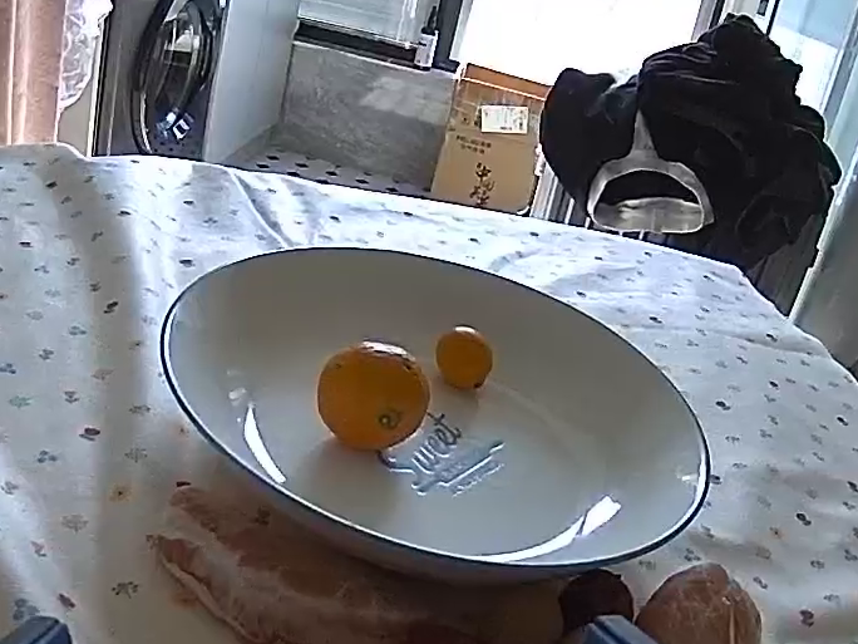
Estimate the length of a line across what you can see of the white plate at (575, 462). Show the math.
Physical size ~ 19.8 cm
Opposite edges: (162, 346), (704, 491)
Size in pixels = sqrt((704 - 162)**2 + (491 - 346)**2) = 561 px
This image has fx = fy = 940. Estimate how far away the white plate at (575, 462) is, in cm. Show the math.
Depth = focal length * physical size / size in pixels = 940 * 19.8 / 561 = 33.2 cm
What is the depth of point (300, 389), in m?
0.368
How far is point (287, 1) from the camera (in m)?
2.599
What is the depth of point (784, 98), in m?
1.197
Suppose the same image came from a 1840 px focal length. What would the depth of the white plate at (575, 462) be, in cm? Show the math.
Depth = focal length * physical size / size in pixels = 1840 * 19.8 / 561 = 64.9 cm
